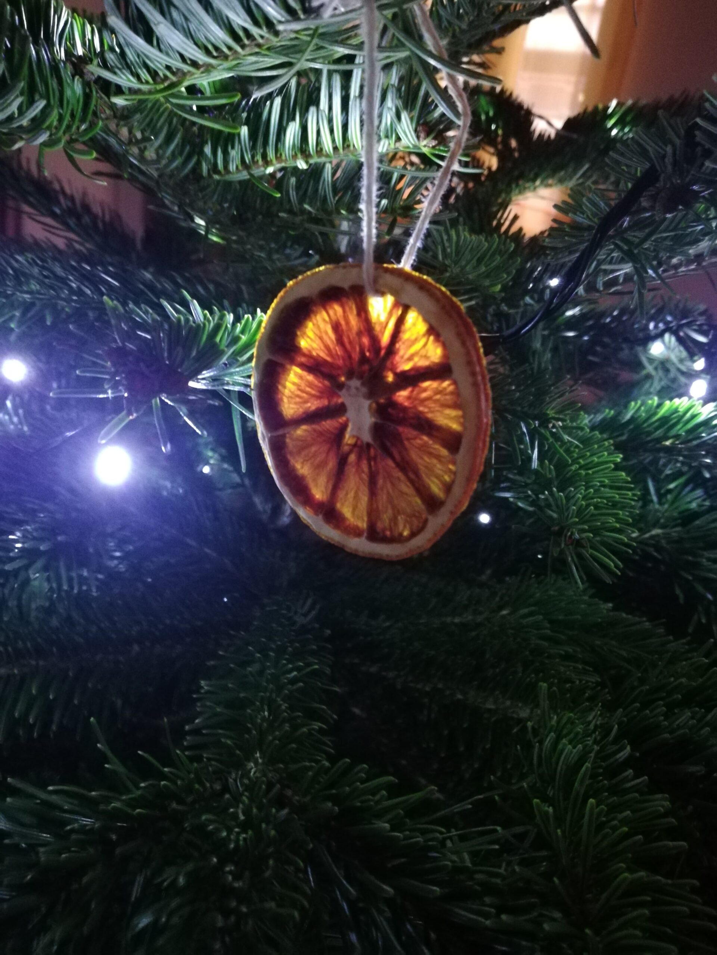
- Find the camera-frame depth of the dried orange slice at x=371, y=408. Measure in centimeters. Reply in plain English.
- Seen from the camera, the dried orange slice at x=371, y=408 lies at a depth of 18.5 cm.
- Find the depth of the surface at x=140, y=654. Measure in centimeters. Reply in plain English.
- Seen from the camera, the surface at x=140, y=654 lies at a depth of 22.1 cm.
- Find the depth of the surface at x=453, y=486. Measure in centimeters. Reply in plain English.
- Seen from the camera, the surface at x=453, y=486 lies at a depth of 17.9 cm.
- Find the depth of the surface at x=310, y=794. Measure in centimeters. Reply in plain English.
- Seen from the camera, the surface at x=310, y=794 lies at a depth of 17.0 cm.
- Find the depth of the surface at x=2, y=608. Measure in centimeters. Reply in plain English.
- Seen from the camera, the surface at x=2, y=608 lies at a depth of 21.4 cm.
